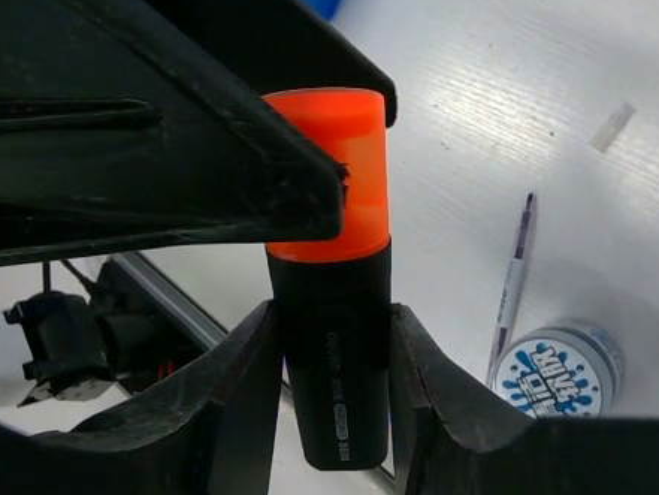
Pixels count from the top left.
Query: is point (472,289) nearer to camera compared to point (226,492)
(A) Yes (B) No
Result: (B) No
Query: is point (483,278) nearer to camera compared to point (628,157)
(A) Yes (B) No
Result: (B) No
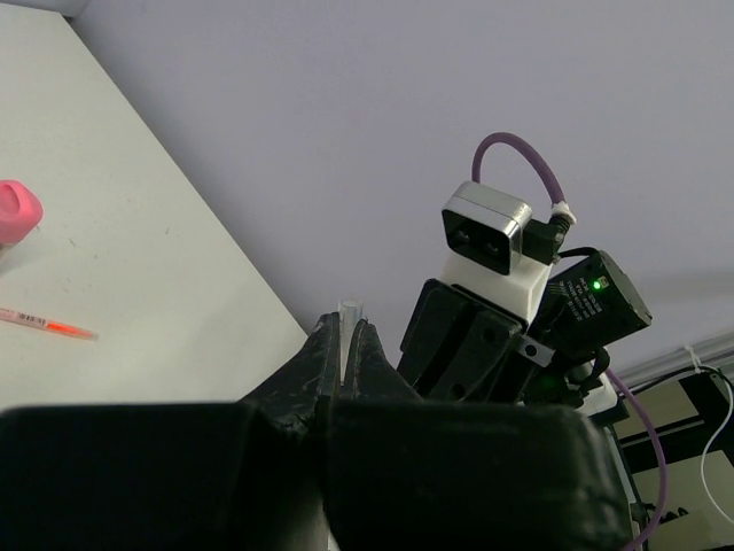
Query: is point (177,366) nearer to camera compared to point (586,163)
(A) Yes (B) No
Result: (A) Yes
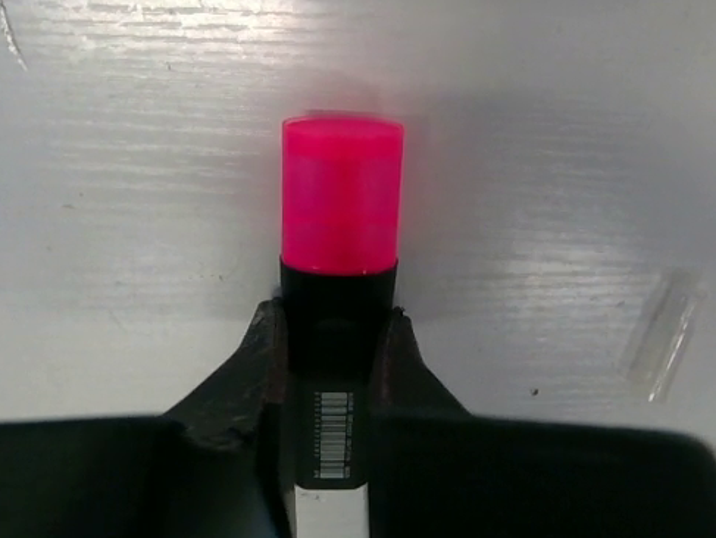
Query: is point (24,343) nearer to camera compared to point (393,93)
(A) No (B) Yes
Result: (A) No
